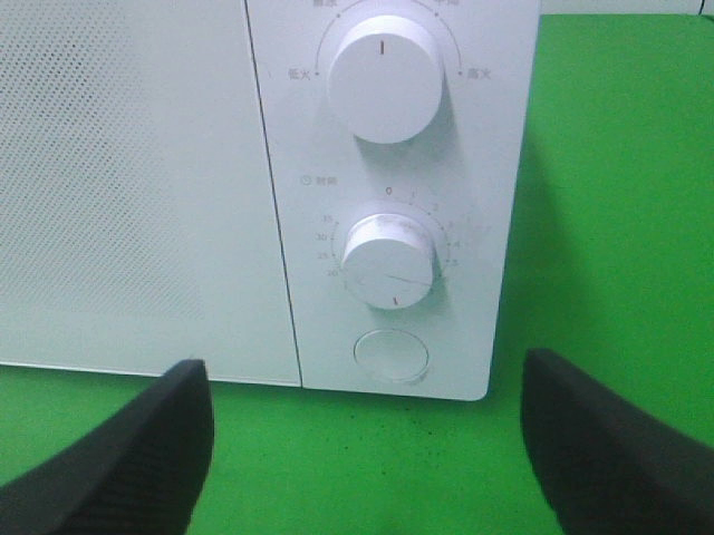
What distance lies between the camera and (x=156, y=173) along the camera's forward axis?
22.2cm

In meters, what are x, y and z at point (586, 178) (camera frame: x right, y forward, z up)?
(0.203, 0.496, 0.061)

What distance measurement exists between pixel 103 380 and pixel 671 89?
0.676m

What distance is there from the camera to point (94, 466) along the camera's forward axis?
0.070m

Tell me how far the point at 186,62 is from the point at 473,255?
129 millimetres

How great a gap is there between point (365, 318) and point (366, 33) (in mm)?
128

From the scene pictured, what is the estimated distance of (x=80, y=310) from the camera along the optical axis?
27.4 centimetres

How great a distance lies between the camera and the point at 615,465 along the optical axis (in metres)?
0.080

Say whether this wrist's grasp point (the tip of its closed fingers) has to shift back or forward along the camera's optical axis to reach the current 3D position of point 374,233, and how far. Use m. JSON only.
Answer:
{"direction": "forward", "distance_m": 0.090}

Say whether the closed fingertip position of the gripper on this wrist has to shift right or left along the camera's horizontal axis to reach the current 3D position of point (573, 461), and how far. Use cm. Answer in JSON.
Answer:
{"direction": "right", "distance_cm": 3.3}

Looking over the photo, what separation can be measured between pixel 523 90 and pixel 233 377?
0.651 feet

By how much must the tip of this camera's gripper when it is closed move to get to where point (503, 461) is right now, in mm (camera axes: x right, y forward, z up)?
(29, -8, -12)

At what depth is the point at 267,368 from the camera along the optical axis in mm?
282

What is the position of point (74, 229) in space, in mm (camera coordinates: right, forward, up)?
(-123, 244, 8)

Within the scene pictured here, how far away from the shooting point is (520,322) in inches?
13.75

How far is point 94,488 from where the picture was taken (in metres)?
0.065

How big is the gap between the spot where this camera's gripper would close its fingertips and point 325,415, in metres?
0.184

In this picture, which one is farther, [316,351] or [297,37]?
[316,351]

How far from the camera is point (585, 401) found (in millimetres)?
97

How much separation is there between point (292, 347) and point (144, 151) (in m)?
0.113

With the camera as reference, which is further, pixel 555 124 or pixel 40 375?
pixel 555 124

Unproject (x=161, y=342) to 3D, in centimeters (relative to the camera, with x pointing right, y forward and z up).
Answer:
(-9.8, 28.1, -4.8)

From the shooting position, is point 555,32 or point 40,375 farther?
point 555,32

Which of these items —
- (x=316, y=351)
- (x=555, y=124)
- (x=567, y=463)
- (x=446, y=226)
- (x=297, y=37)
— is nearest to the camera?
(x=567, y=463)

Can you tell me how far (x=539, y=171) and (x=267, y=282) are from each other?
34.3 cm

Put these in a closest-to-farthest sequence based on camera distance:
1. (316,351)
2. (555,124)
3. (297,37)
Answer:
(297,37), (316,351), (555,124)

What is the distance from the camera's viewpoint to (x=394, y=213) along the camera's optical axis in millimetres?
218
